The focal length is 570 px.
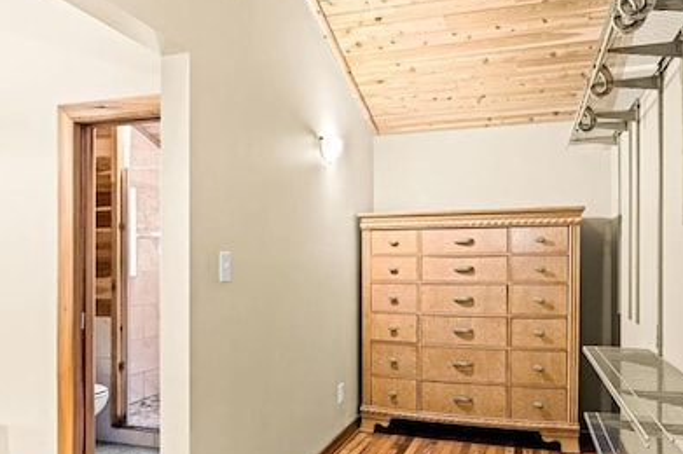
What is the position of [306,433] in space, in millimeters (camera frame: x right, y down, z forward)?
(-190, 1145, 3098)

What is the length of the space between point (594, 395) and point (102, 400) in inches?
128

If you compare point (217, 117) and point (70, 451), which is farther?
point (70, 451)

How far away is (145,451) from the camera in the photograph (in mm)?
3680

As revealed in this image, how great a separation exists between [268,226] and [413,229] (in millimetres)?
1416

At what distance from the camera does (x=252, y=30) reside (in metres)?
2.58

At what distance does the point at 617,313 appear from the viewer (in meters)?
3.81

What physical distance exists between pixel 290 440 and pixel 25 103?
2.17 metres

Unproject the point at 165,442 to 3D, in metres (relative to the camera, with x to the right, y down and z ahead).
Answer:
(-0.64, 0.79, 2.06)

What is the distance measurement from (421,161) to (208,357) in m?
2.68

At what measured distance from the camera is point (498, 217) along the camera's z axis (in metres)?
3.62

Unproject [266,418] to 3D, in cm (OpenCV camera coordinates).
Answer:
(-35, 90, 263)

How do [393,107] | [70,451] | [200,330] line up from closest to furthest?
[200,330]
[70,451]
[393,107]

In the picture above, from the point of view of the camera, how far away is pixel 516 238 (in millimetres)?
3593

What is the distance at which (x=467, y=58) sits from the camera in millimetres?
3480

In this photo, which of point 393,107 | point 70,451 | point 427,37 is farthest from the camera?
point 393,107

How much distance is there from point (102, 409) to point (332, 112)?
7.74 feet

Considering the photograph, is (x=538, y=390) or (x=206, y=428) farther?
(x=538, y=390)

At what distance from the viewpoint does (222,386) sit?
2.26 meters

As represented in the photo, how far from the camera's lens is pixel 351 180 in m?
3.99

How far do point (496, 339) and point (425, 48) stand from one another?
1.85 meters

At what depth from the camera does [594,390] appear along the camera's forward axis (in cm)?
386
